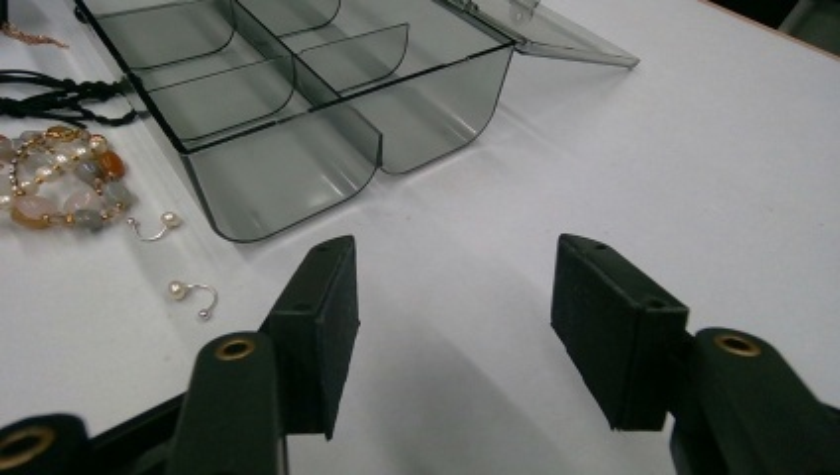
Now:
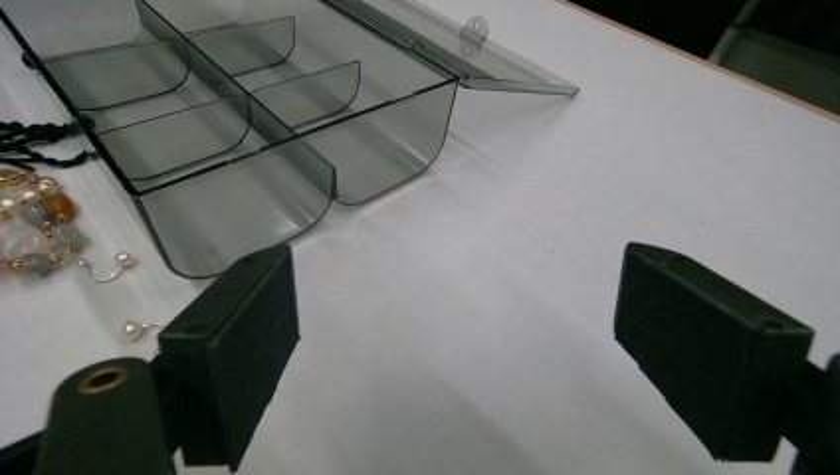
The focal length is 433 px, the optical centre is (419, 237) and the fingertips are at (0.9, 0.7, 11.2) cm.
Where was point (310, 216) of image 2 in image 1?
[354, 184]
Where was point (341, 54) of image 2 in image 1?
[388, 16]
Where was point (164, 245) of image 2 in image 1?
[210, 207]
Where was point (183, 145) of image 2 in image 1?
[227, 106]
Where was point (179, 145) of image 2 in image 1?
[224, 106]
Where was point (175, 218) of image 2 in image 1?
[220, 180]
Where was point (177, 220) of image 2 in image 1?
[222, 182]
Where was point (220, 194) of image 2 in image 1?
[266, 157]
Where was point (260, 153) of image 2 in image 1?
[305, 116]
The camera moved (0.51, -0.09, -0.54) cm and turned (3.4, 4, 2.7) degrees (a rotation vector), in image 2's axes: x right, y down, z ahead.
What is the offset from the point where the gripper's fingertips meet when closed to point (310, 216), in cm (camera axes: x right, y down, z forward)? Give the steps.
Same point in image 1: (354, 184)
Lens distortion: small
Without the rotation = (354, 184) rotated by (-3.4, -4, -2.7) degrees = (321, 213)
Disparity in x = 321 − 310 = 11 px
Pixels from centre = 321 − 419 = -98 px
Depth = (focal length × move right − pixels from centre × move ahead) / disparity = (433 × 0.51 − (-98) × (-0.54)) / 11 = (220.83 − 52.92) / 11 = 167.91 / 11 = 15.3 cm
Right of the camera = (x − centre x) × depth / focal length = (310 − 419) × 15.3 / 433 = -3.9 cm
Down from the camera = (y − centre y) × depth / focal length = (216 − 237) × 15.3 / 433 = -0.7 cm
Offset = (right, down, depth) − fingertips = (-3.9, -0.7, 15.3) − (0.9, 0.7, 11.2) = (-4.8, -1.4, 4.1) cm
Is that point where the fingertips would close? no
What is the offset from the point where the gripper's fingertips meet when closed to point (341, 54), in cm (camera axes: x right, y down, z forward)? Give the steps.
Same point in image 1: (388, 16)
Lens distortion: small
Without the rotation = (388, 16) rotated by (-3.4, -4, -2.7) degrees = (349, 48)
Disparity in x = 349 − 341 = 8 px, too small to triangulate
Depth ≈ 22.1 cm
Right of the camera = (x − centre x) × depth / focal length = (341 − 419) × 22.1 / 433 = -4.0 cm
Down from the camera = (y − centre y) × depth / focal length = (54 − 237) × 22.1 / 433 = -9.3 cm
Offset = (right, down, depth) − fingertips = (-4.0, -9.3, 22.1) − (0.9, 0.7, 11.2) = (-4.9, -10.0, 10.9) cm
Is that point where the fingertips would close? no
